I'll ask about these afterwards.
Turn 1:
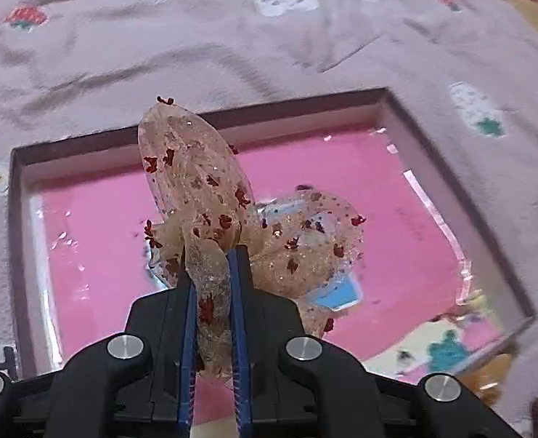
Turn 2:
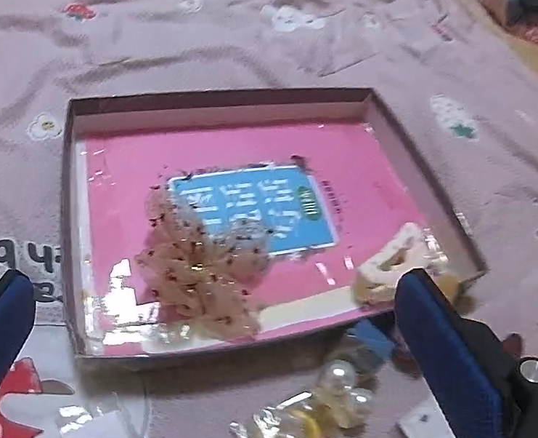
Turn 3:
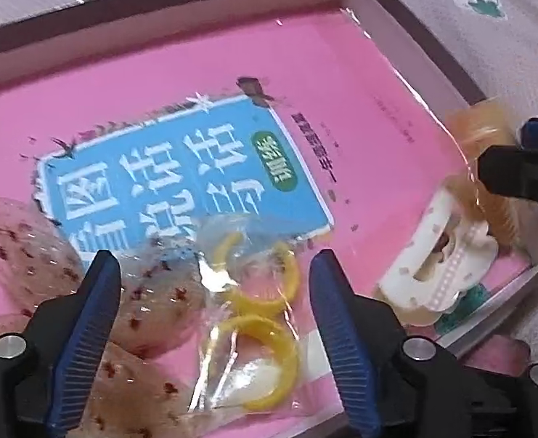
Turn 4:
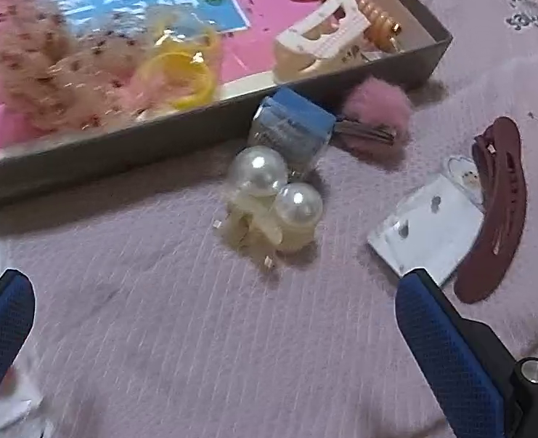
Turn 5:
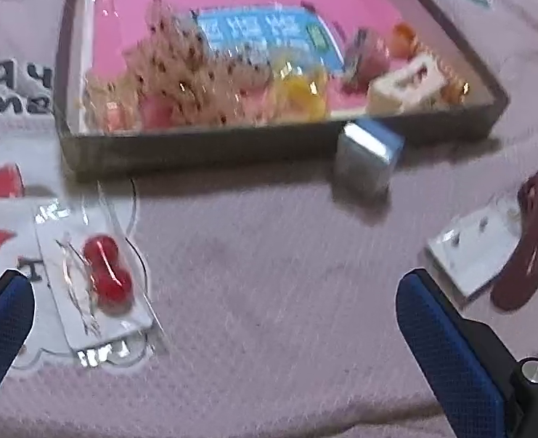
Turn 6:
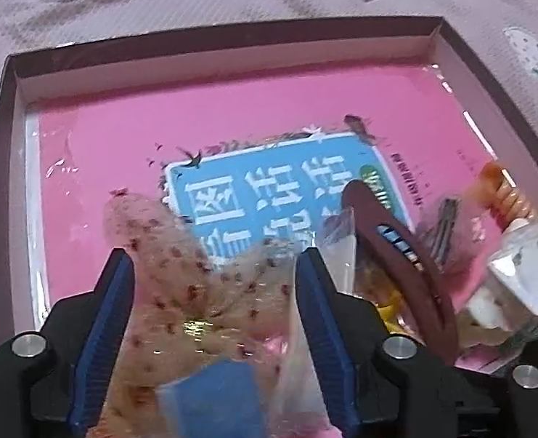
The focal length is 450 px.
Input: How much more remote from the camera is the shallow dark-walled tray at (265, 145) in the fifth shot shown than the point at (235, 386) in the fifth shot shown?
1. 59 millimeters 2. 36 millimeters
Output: 1.
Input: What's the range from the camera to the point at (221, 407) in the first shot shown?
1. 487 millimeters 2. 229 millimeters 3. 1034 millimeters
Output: 2.
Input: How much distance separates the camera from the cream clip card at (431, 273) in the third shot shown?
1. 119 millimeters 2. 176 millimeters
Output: 2.
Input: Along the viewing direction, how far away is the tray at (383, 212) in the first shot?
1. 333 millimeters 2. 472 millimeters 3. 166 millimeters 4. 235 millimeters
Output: 1.
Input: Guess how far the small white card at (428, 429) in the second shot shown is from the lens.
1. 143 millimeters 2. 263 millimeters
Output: 2.
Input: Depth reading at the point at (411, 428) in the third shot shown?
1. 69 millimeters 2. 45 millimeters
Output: 1.
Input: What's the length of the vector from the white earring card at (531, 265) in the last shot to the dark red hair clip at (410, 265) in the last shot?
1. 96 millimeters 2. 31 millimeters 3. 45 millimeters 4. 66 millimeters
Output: 4.
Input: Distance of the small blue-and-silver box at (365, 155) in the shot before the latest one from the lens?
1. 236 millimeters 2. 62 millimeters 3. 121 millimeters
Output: 1.
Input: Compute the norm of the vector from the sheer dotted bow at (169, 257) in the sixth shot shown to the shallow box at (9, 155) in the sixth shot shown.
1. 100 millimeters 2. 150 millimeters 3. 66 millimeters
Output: 1.
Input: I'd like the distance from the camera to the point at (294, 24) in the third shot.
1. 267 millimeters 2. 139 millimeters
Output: 1.
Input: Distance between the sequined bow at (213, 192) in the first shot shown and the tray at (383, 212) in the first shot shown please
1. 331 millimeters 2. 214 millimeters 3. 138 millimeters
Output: 2.
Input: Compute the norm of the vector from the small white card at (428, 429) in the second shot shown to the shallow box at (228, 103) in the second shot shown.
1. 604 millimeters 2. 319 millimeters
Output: 2.
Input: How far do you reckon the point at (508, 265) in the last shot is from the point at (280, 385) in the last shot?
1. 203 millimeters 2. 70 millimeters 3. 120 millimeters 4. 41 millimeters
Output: 3.
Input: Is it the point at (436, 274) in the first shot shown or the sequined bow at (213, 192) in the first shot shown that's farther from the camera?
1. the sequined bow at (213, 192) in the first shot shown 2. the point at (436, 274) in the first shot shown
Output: 2.
